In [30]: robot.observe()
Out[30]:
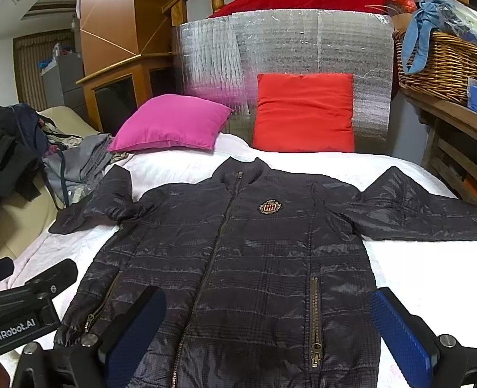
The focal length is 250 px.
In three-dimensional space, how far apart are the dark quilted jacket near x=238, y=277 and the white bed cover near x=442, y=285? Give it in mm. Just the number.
346
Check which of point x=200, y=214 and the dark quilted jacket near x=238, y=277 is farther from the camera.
point x=200, y=214
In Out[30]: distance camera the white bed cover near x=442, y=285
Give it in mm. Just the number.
281
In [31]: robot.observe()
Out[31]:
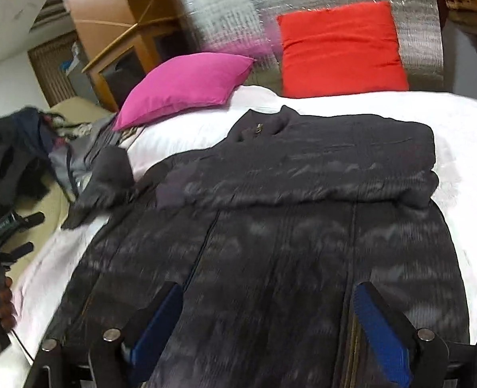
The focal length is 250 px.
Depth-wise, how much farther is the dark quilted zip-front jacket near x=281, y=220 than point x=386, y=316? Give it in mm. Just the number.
185
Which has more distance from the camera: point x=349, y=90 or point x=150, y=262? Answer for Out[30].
point x=349, y=90
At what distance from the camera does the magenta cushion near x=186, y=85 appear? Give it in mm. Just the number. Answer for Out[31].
600
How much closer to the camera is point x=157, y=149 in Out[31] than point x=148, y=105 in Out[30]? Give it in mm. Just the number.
182
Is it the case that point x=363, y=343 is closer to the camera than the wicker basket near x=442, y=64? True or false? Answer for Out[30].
True.
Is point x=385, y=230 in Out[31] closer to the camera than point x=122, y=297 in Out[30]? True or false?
True.
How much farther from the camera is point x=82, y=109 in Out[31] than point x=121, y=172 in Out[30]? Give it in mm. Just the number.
332
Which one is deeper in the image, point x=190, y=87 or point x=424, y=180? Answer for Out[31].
point x=190, y=87
